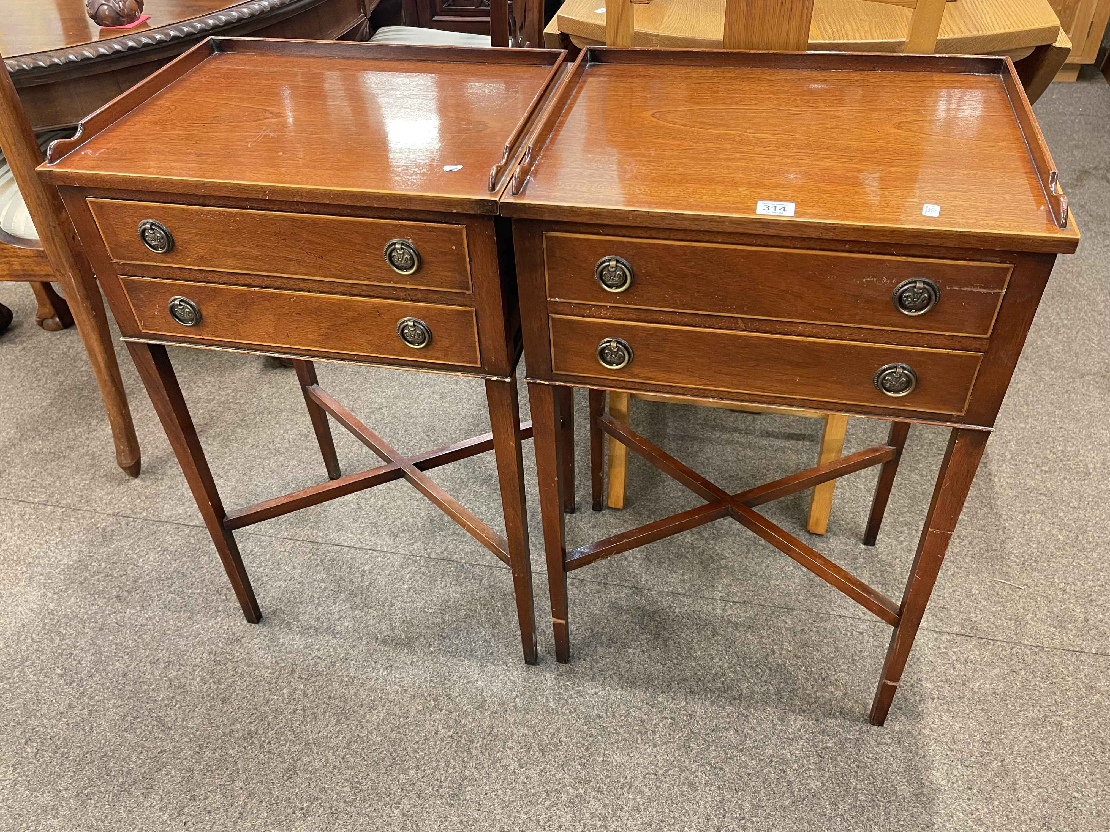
Prompt: Measure the upper drawer located at 777,283 to the point at 806,688, straight line.
Response: 597 mm.

Prompt: depth check: the upper drawer located at 777,283 vs the point at 590,97, which is farther
Response: The point at 590,97.

Prompt: i need the depth for the point at 806,688
Response: 1486 mm.

Prompt: Range to the wooden side table located at 785,274?
Response: 1085 mm.

Prompt: Identify whichever of the point at 827,333 and the point at 1094,594 lies farther from the camera.
Response: The point at 1094,594.

